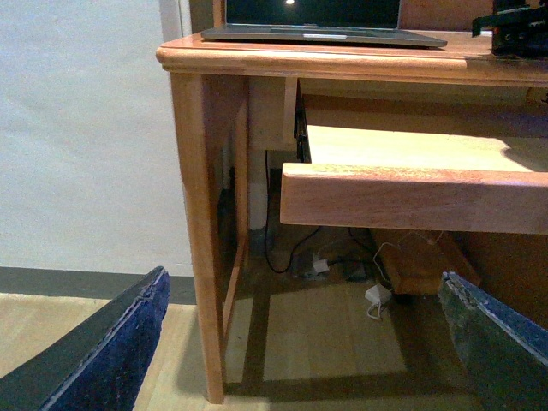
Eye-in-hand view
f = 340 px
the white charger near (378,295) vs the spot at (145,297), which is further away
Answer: the white charger near (378,295)
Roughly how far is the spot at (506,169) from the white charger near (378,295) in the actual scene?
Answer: 70.2 cm
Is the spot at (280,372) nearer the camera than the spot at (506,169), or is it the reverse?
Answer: the spot at (506,169)
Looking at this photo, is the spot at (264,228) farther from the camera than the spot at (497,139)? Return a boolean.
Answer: true
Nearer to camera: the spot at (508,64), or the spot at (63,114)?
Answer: the spot at (508,64)
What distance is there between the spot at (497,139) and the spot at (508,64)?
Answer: 8.1 cm
